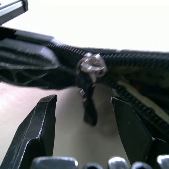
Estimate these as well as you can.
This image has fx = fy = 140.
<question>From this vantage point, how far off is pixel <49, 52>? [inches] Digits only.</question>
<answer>3.3</answer>
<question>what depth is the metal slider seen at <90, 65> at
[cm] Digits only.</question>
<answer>7.9</answer>
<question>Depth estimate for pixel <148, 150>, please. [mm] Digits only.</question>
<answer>63</answer>
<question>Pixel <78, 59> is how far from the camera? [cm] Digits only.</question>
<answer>8.3</answer>
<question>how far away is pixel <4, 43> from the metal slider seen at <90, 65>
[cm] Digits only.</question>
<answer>5.7</answer>
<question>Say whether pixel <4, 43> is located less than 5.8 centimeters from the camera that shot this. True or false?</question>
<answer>False.</answer>
